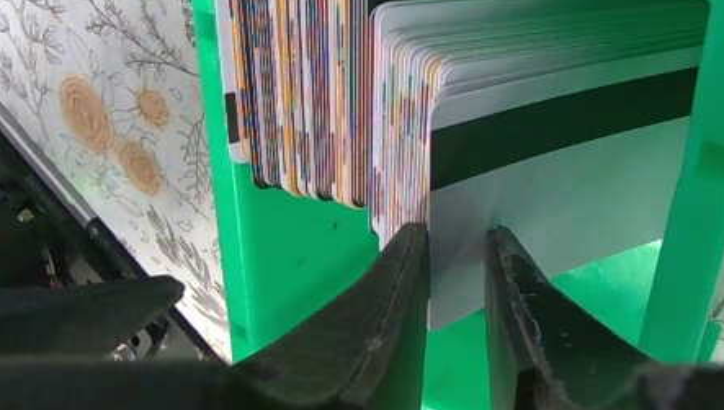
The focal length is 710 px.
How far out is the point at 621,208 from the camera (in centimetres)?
15.1

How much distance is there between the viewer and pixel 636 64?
13.2 cm

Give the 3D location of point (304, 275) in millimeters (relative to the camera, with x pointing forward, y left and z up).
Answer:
(205, 15, -19)

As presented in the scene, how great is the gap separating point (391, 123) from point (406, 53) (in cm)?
1.6

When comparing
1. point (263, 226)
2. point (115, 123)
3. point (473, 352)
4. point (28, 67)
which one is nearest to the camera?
point (263, 226)

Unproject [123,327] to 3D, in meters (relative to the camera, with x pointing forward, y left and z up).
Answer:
(0.301, 0.093, -0.048)

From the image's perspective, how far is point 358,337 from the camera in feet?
0.284

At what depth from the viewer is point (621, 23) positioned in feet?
0.448

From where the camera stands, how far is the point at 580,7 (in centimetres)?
13.9

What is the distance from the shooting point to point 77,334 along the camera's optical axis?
28.9 cm

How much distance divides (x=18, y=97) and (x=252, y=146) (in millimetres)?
278

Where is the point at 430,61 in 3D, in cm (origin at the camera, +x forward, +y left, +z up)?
(12.3, -1.2, 2.5)

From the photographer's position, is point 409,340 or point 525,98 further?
point 525,98

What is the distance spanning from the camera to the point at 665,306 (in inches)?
4.78

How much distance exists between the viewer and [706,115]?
0.102 metres

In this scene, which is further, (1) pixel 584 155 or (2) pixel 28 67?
(2) pixel 28 67

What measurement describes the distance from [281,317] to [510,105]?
0.345 feet

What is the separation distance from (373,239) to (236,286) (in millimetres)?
42

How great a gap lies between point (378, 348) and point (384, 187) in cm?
6.8

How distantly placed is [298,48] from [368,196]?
34mm

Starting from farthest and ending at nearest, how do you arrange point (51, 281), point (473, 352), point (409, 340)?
point (51, 281) → point (473, 352) → point (409, 340)

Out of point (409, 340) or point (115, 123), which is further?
point (115, 123)

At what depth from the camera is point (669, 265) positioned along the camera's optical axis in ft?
0.385
